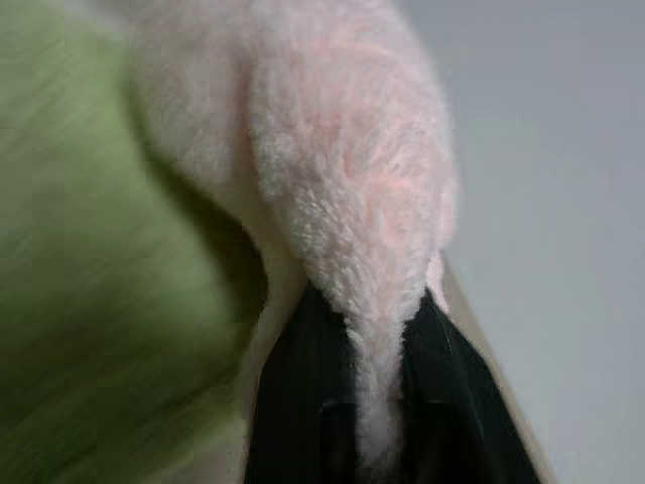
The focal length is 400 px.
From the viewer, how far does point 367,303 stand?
64 mm

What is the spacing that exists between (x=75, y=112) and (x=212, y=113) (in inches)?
1.79

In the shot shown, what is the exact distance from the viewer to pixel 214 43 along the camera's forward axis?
0.090m

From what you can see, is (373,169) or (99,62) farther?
(99,62)

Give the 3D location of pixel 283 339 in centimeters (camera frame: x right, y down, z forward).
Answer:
(-0.6, 1.6, 6.6)

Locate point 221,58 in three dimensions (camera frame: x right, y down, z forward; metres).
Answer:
(-0.023, -0.041, 0.088)

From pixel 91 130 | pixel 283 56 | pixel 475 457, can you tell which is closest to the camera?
pixel 475 457

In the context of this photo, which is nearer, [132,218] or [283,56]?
[283,56]

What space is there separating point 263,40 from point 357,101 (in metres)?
0.025

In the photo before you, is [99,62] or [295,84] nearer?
[295,84]

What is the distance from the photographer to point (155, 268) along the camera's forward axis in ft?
0.368

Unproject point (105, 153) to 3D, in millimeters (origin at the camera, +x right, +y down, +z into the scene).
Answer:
(-60, -25, 109)

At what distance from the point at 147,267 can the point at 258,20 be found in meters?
0.071

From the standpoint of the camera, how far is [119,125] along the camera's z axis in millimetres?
110

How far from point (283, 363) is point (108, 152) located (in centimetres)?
8.3

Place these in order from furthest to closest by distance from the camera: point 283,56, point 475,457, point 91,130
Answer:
point 91,130, point 283,56, point 475,457

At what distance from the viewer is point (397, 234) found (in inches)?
2.66

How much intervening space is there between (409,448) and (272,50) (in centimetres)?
7.7

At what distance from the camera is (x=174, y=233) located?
0.112 meters

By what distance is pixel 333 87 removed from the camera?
0.073 meters

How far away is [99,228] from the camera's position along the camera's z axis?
107 mm

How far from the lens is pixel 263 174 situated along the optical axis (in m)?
0.076

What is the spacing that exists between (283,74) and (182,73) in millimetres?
36
